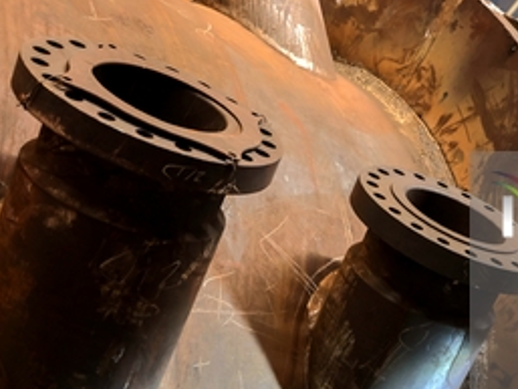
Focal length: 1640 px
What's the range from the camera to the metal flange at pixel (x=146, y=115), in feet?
11.8
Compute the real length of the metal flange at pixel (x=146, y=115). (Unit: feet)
2.0
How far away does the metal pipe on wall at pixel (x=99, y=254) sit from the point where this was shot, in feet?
11.9
